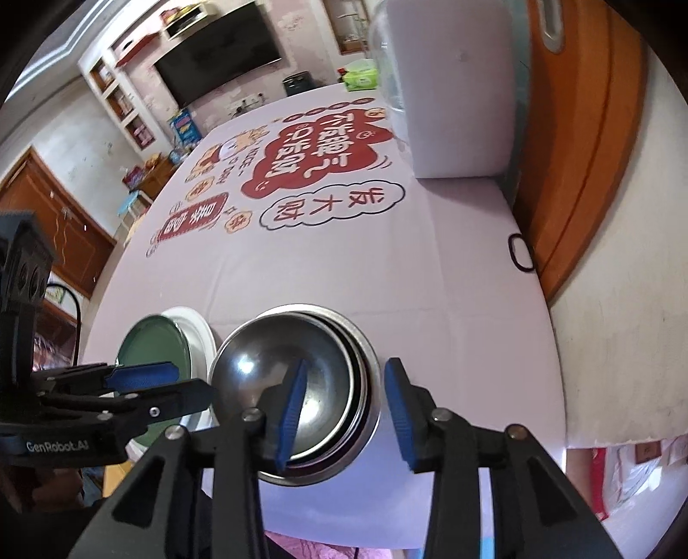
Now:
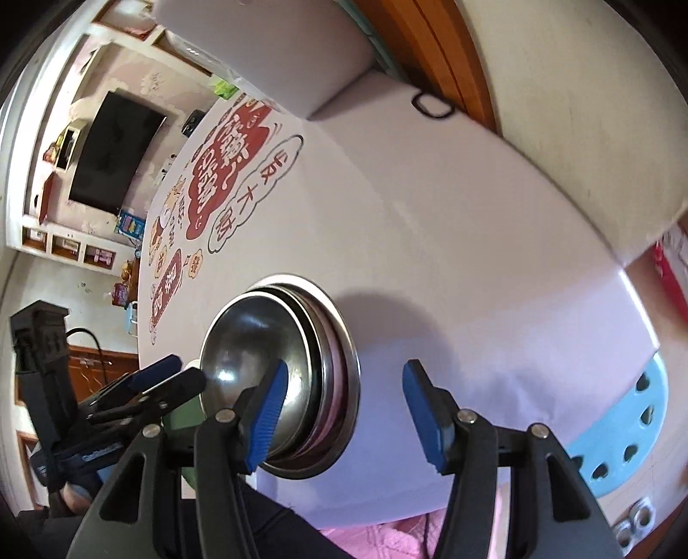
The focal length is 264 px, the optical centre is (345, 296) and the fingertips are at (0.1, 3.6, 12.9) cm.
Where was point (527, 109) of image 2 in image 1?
[582, 315]
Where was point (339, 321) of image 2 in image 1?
[378, 382]
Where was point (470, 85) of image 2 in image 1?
[559, 265]
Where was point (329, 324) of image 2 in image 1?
[367, 380]
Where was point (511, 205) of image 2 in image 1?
[526, 367]
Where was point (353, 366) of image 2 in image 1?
[373, 423]
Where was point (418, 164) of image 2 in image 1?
[485, 293]
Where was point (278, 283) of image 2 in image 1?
[337, 322]
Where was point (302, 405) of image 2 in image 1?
[325, 434]
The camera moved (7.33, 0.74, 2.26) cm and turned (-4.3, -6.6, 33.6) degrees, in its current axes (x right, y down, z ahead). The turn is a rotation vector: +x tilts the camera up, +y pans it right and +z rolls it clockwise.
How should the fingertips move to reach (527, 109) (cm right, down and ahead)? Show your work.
In image 1: (582, 315)
Lens distortion: too large to triangulate
Estimated depth: about 11.0 cm
Right of the camera: about 12.2 cm
Down from the camera: about -12.6 cm
From the fingertips = (right, down, depth) - fingertips = (12.2, -12.6, 11.0) - (0.1, 3.6, 12.9) = (12.1, -16.2, -1.9) cm
Between the fingers? no
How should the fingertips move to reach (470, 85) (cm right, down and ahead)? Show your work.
In image 1: (559, 265)
Lens distortion: too large to triangulate
Estimated depth: about 13.9 cm
Right of the camera: about 9.8 cm
Down from the camera: about -16.6 cm
From the fingertips = (right, down, depth) - fingertips = (9.8, -16.6, 13.9) - (0.1, 3.6, 12.9) = (9.7, -20.2, 1.0) cm
Between the fingers? no
